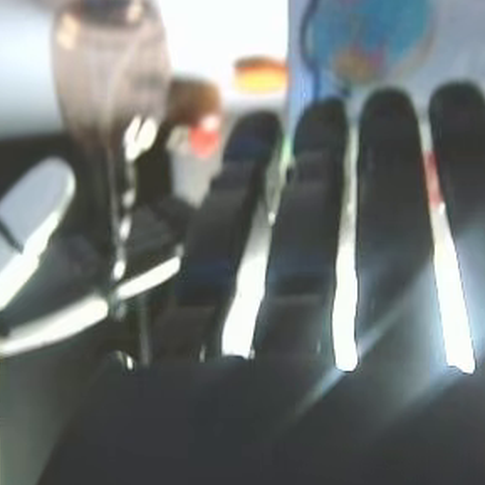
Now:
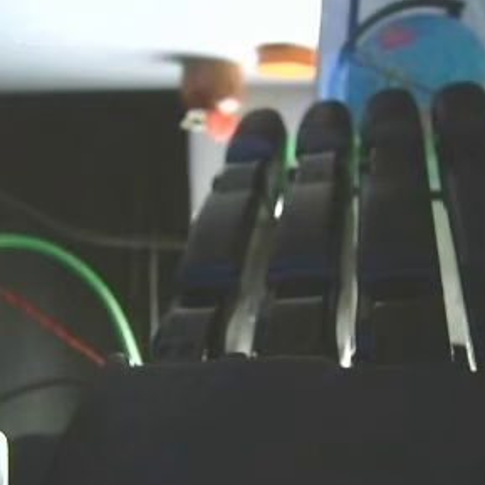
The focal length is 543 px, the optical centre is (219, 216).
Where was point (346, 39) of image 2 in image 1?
out of view
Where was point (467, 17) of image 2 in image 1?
out of view
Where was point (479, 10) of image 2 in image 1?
out of view
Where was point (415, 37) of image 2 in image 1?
out of view
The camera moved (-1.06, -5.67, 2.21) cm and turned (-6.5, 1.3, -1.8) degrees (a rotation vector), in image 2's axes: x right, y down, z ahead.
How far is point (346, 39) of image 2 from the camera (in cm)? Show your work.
Match in image 1: out of view, so can't triangulate
Estimated depth ≈ 20.8 cm
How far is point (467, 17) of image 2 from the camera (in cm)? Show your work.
Match in image 1: out of view, so can't triangulate
Estimated depth ≈ 19.3 cm
